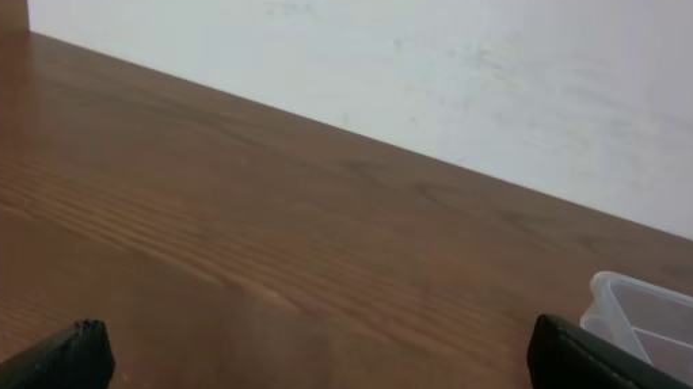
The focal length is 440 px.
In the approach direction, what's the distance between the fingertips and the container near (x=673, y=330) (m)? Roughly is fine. 0.14 m in the pointing direction.
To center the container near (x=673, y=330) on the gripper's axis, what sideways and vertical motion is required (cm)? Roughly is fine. It's 24 cm right and 14 cm down.
